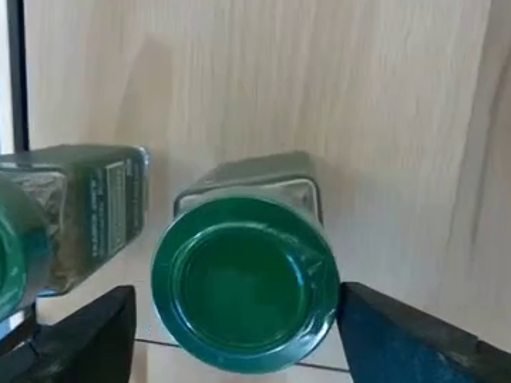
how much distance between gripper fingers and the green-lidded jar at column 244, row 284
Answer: 0.3 in
